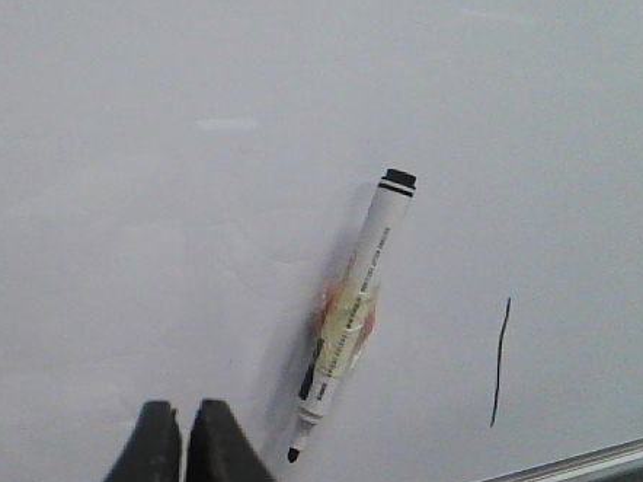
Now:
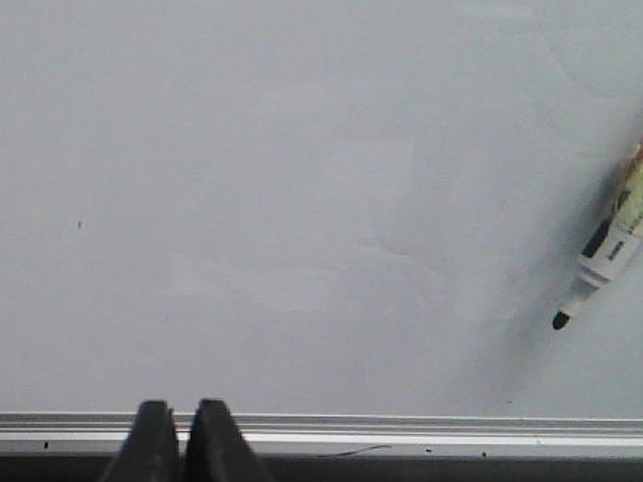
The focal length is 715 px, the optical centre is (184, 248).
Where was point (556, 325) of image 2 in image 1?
[291, 459]
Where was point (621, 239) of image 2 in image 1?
[324, 382]
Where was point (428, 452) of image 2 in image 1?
out of view
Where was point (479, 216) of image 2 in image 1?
[210, 377]
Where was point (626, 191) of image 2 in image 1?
[321, 340]
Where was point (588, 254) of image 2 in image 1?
[303, 395]
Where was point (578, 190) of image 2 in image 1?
[286, 341]
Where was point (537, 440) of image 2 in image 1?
out of view
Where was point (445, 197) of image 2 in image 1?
[178, 367]
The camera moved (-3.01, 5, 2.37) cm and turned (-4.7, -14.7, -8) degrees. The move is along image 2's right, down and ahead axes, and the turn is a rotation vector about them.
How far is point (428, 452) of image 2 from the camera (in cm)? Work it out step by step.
In image 1: out of view, so can't triangulate
Depth ≈ 31.8 cm
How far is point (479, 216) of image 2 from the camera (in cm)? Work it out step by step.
In image 1: (210, 377)
Lens distortion: small
With the camera's turn undone = (210, 377) rotated by (4.7, 14.7, 8) degrees = (383, 337)
Disparity in y = 337 − 216 = 121 px
Pixels from centre = 337 − 248 = 89 px
Depth = (focal length × move down − pixels from centre × move ahead) ÷ disparity = (715 × 5 − 89 × 2.37) ÷ 121 = (3575 − 210.93) ÷ 121 = 3364.07 ÷ 121 = 27.8 cm
